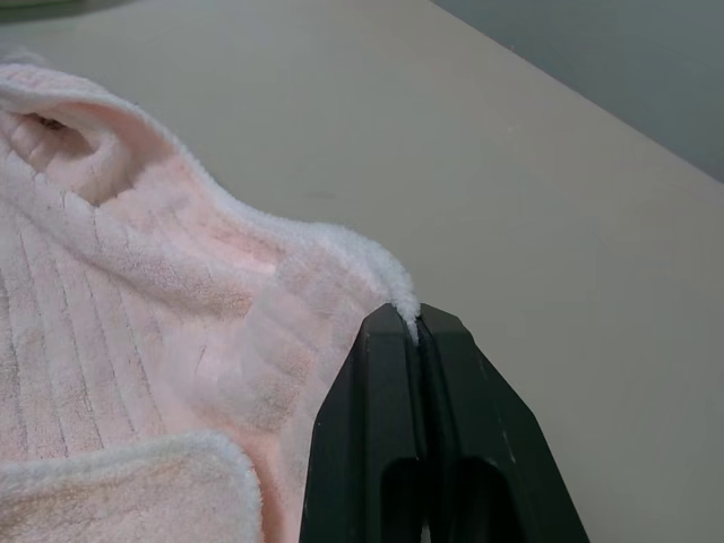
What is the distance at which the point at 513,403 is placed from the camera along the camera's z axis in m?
0.067

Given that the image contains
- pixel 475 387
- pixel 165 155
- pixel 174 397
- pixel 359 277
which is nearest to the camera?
pixel 475 387

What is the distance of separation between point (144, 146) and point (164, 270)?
0.284ft

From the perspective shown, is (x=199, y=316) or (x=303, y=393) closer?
(x=303, y=393)

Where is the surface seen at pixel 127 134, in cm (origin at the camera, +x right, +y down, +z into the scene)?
(-10.6, -6.4, 20.0)

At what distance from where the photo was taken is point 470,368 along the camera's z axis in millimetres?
70

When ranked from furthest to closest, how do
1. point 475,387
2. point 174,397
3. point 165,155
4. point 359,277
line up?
point 165,155 > point 174,397 > point 359,277 > point 475,387

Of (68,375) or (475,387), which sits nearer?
(475,387)

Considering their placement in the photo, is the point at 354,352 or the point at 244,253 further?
the point at 244,253

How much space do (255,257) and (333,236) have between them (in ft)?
0.159

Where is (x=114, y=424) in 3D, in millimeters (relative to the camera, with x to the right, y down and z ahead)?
(-67, 41, 120)

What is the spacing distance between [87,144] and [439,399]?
21.0cm

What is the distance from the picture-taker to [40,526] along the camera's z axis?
0.102 metres

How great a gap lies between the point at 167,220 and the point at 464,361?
0.476 feet

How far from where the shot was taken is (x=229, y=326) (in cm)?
13.5

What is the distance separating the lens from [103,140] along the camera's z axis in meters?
0.200

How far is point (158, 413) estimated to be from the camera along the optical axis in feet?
0.401

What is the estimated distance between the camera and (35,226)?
0.172 meters

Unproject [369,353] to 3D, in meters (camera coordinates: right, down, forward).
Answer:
(0.002, 0.013, 0.073)

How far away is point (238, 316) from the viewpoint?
135mm

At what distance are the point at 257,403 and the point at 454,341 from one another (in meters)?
0.057

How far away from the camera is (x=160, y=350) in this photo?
138mm
